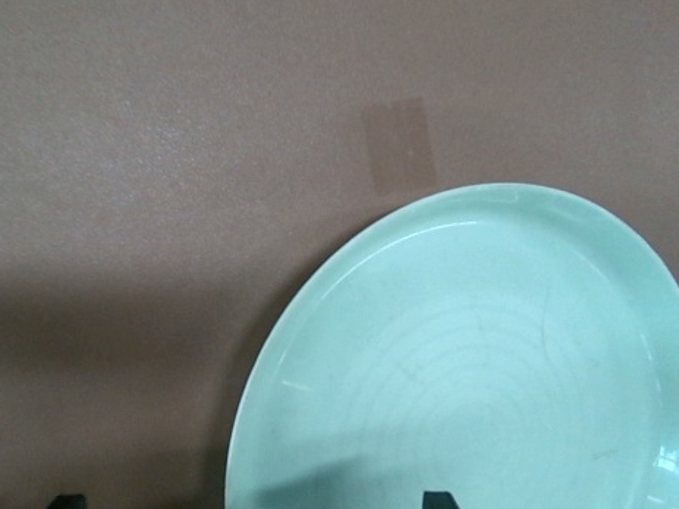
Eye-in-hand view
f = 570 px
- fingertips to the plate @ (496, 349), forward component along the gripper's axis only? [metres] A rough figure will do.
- 0.04 m
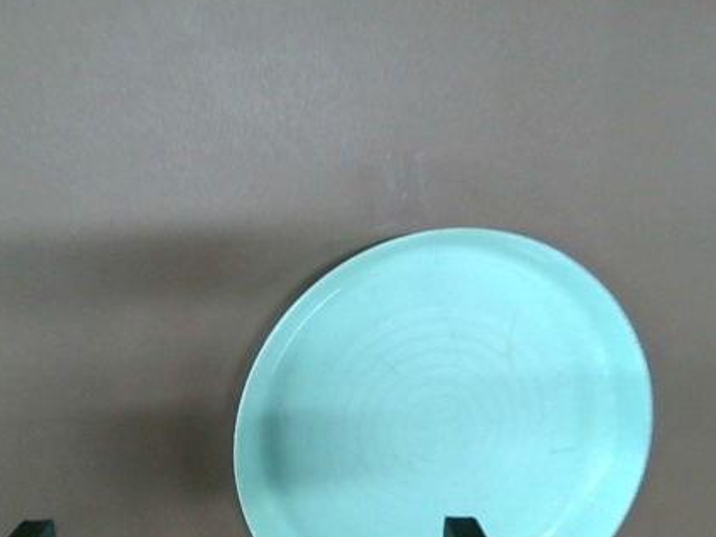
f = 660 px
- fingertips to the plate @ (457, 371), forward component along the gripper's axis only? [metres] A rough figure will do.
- 0.13 m
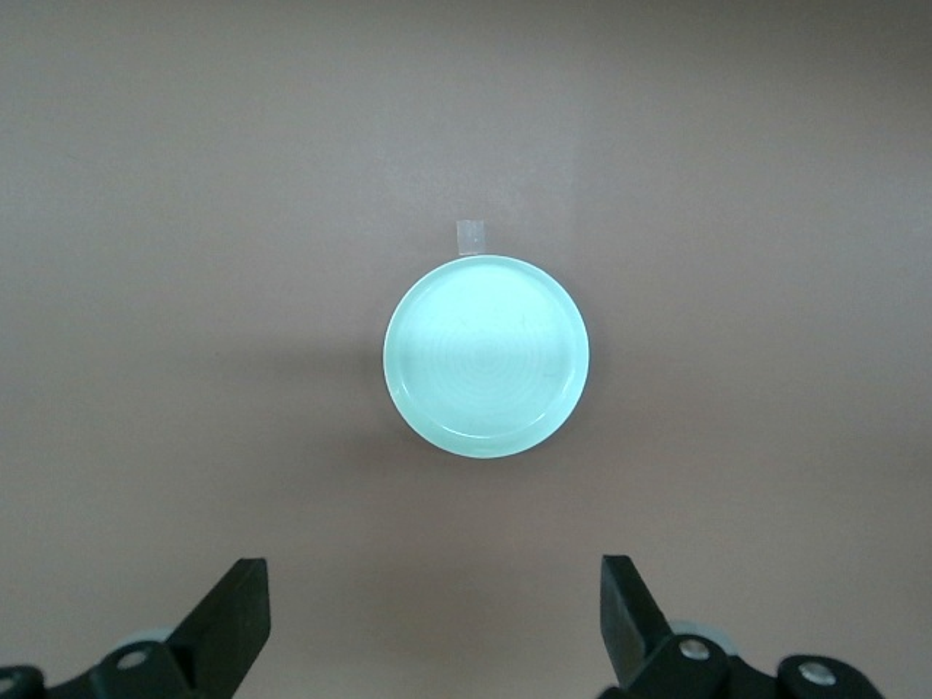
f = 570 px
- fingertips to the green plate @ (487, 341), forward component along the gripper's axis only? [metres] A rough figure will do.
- 0.36 m
